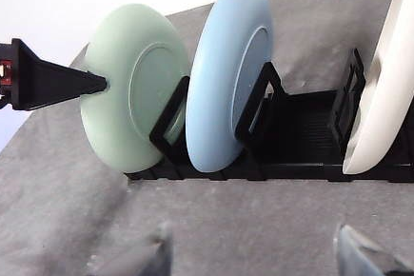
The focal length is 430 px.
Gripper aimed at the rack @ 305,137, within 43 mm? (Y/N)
N

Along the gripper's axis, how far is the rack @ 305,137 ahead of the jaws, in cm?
~33.5 cm

